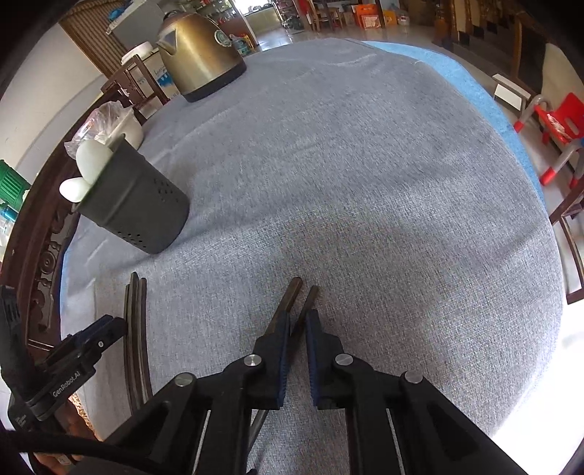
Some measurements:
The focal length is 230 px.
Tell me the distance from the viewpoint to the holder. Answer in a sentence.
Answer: The holder lies at roughly 148 mm from the camera.
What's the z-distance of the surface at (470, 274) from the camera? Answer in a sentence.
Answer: The surface at (470, 274) sits 101 mm from the camera.
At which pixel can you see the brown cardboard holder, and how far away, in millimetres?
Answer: I don't see the brown cardboard holder anywhere in the frame.
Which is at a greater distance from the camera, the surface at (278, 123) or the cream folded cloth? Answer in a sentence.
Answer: The camera can't see the cream folded cloth from here.
